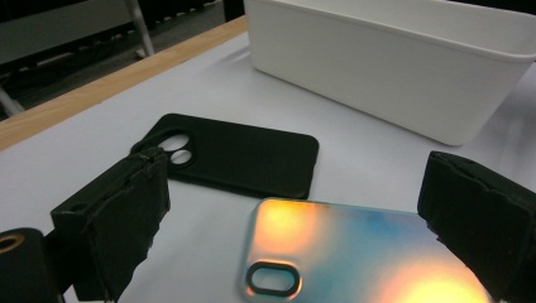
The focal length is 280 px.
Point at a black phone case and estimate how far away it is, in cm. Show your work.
Pixel: (250, 160)
Edge pixels: (138, 142), (312, 170)
Span in pixels = √((312 - 138)² + (170 - 142)²) = 176 px
Real span ≈ 16.1 cm
Depth = focal length × real span / span in pixels = 280 × 16.1 / 176 = 25.6 cm
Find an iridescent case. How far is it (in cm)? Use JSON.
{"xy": [339, 254], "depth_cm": 17.9}
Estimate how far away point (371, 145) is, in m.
0.263
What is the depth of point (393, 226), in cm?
19.3
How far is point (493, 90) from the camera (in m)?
0.206
